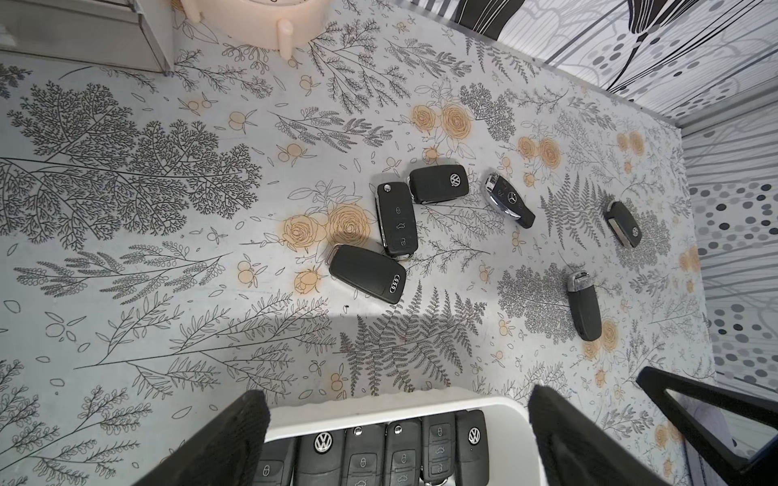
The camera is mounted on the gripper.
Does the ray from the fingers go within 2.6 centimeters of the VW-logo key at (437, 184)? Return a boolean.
false

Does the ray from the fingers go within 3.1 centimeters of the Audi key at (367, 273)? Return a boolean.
false

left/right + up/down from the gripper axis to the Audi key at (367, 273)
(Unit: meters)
The gripper should go 0.021 meters left and 0.036 meters down.

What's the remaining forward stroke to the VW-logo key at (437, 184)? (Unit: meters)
About 0.205 meters, forward only.

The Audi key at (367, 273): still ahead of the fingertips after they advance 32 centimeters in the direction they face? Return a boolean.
false

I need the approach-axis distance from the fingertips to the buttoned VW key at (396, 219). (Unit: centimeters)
Approx. 16.9 centimeters.

